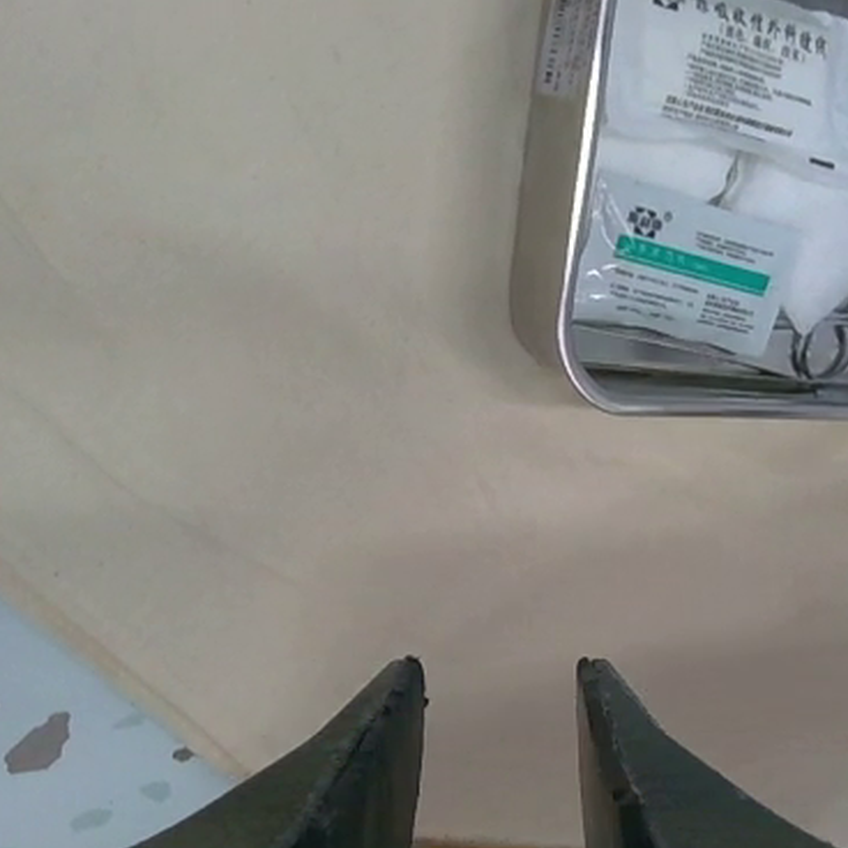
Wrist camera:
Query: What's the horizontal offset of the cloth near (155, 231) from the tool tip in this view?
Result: 3.8 inches left, approximately.
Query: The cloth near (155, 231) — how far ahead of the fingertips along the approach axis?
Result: That'd be 5.4 inches.
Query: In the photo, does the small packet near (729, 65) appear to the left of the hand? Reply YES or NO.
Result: NO.
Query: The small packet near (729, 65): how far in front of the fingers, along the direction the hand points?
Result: 9.0 inches or so.
